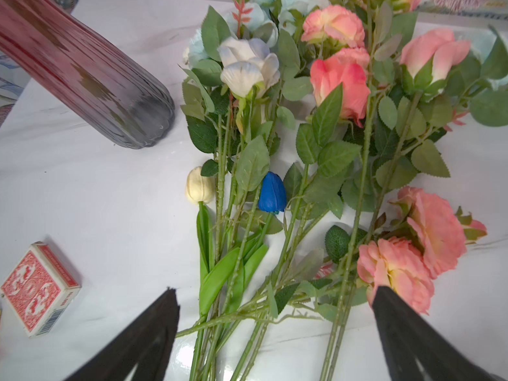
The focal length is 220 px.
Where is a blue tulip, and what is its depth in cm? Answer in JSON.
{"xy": [272, 193], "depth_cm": 24.2}
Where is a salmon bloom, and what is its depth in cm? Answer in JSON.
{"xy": [395, 270], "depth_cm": 18.1}
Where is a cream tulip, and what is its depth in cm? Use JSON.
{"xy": [199, 184], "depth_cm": 26.1}
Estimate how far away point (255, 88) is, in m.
0.236
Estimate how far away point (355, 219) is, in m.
0.217
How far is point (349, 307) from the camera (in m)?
0.207
